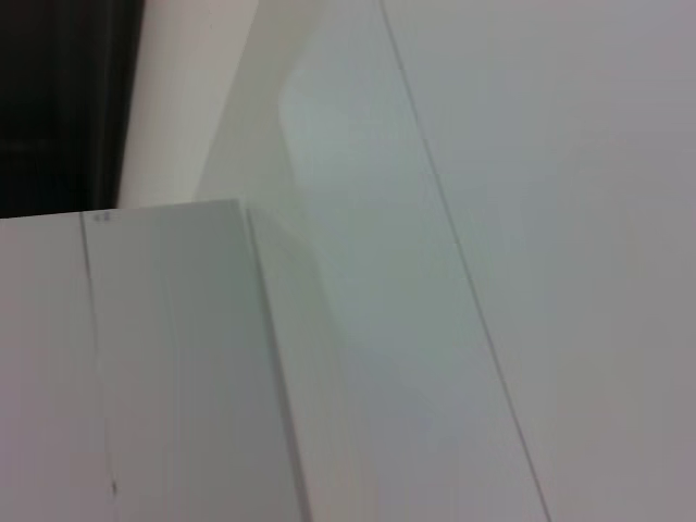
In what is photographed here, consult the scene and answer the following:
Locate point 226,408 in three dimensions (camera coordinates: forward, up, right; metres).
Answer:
(1.519, -0.334, -0.296)

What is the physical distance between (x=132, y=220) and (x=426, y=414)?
977 millimetres

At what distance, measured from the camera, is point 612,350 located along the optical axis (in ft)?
1.989

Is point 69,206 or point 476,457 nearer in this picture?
point 476,457

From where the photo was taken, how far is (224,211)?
164.0 centimetres

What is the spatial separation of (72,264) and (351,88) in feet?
2.852

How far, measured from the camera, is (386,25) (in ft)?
2.957

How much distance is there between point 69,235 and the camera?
60.72 inches

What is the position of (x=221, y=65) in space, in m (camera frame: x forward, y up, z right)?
(1.688, 0.504, -0.342)

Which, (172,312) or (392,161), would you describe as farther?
(172,312)

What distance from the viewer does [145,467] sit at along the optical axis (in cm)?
144.8

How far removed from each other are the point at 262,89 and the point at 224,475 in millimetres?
853

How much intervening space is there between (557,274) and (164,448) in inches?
43.25

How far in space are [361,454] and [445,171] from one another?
54.9 cm

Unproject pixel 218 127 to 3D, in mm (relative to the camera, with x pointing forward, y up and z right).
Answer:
(1782, 366, -371)

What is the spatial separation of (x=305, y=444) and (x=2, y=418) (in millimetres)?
643

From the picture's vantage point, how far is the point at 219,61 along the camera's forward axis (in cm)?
169.4

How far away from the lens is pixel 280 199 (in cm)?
137.9

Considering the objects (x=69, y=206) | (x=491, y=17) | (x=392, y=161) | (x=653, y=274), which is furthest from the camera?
(x=69, y=206)

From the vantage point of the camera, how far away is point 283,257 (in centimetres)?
139.5

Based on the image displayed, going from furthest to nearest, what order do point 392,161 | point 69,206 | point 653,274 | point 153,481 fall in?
point 69,206, point 153,481, point 392,161, point 653,274

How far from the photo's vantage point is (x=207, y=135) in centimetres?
189.0

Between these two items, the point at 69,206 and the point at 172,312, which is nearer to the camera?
the point at 172,312
